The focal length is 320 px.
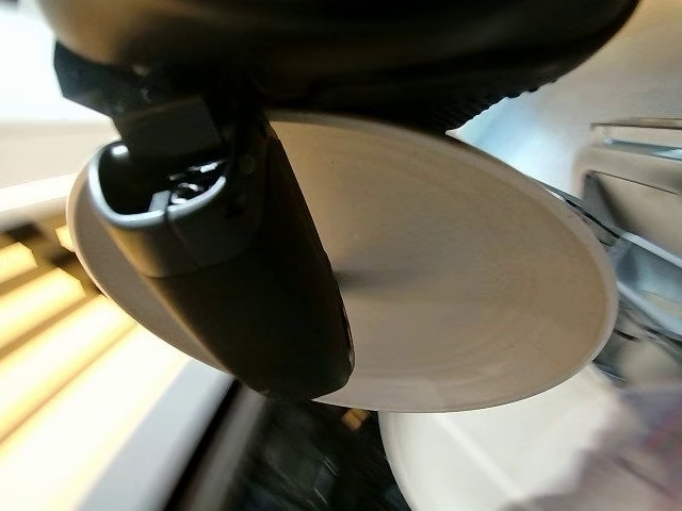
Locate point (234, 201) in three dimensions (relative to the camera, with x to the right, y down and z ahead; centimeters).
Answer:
(-1.8, -1.1, 5.6)

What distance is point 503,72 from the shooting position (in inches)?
2.41

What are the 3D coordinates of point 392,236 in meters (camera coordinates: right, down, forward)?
(0.021, -0.012, 0.128)

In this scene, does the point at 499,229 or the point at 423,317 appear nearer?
the point at 499,229

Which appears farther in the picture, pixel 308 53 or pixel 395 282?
pixel 395 282

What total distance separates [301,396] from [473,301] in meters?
0.092

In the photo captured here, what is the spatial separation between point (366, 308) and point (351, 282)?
0.083ft

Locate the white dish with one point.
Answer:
[500, 468]

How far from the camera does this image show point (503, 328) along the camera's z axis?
0.158 meters

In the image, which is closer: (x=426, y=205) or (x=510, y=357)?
(x=426, y=205)

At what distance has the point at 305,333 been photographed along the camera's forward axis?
86 millimetres

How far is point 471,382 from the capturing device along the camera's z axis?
19.4 cm

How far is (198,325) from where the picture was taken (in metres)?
0.073

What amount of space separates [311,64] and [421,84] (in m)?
0.022

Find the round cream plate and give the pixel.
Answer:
[459, 277]

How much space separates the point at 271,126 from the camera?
71 mm

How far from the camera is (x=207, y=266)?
0.061 meters

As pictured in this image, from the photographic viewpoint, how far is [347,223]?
12.6cm

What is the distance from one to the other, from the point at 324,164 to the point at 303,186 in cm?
1.4
